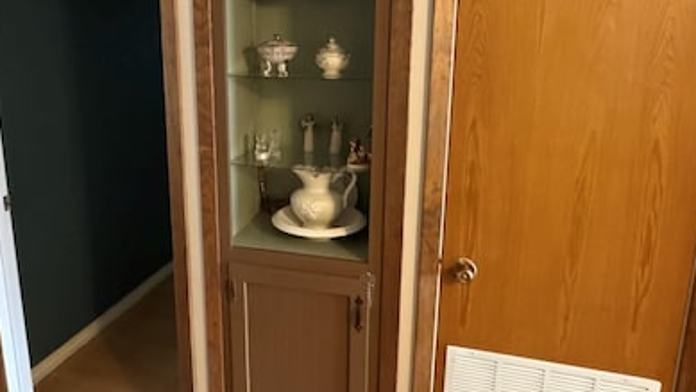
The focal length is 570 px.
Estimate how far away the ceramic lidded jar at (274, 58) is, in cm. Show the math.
Endpoints: (255, 49), (298, 49)
Actual size ≈ 13.4 cm
Apparent size = 298 - 255 = 43 px
Distance from the camera = focal length · actual size / apparent size = 570 · 13.4 / 43 = 177.6 cm
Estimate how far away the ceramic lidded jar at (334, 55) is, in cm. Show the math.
Endpoints: (345, 50), (321, 75)
Actual size ≈ 10.6 cm
Apparent size = √((345 - 321)² + (75 - 50)²) = 35 px
Distance from the camera = focal length · actual size / apparent size = 570 · 10.6 / 35 = 172.6 cm
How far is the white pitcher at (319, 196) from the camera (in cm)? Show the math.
Endpoints: (290, 196), (351, 196)
Actual size ≈ 19.4 cm
Apparent size = 351 - 290 = 61 px
Distance from the camera = focal length · actual size / apparent size = 570 · 19.4 / 61 = 181.3 cm
